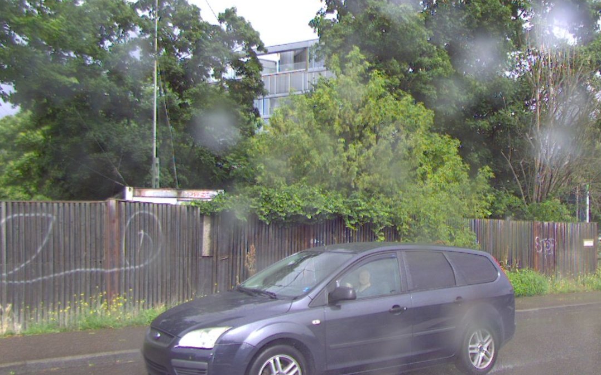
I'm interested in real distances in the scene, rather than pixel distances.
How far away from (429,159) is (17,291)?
11.5 m

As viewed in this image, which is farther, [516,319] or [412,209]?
[412,209]

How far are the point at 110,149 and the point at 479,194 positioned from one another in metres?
16.5

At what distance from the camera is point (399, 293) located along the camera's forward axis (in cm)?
546

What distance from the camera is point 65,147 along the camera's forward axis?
26441mm

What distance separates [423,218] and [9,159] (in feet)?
122

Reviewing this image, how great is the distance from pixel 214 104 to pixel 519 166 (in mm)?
14410

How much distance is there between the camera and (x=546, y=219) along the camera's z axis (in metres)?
16.3

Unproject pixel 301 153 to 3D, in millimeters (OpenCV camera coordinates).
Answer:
(54, -874, 15126)

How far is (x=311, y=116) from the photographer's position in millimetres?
17028

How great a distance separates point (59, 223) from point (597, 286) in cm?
1489

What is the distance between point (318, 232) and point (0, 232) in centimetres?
590

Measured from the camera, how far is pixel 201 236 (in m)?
10.6

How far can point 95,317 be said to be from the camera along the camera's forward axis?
9150mm

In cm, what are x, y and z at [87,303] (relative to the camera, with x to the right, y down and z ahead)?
(-351, 188, 933)

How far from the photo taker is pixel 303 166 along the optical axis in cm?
1697

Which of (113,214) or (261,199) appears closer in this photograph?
(113,214)

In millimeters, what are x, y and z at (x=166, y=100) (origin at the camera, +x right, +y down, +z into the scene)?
(-6430, -4004, 27540)

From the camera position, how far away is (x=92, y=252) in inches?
376

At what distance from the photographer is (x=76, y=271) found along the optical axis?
9378mm

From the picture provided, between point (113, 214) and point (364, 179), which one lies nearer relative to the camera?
point (113, 214)

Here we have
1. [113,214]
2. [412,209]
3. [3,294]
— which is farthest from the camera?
[412,209]

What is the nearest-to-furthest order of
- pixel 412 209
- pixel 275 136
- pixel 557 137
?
pixel 412 209, pixel 275 136, pixel 557 137
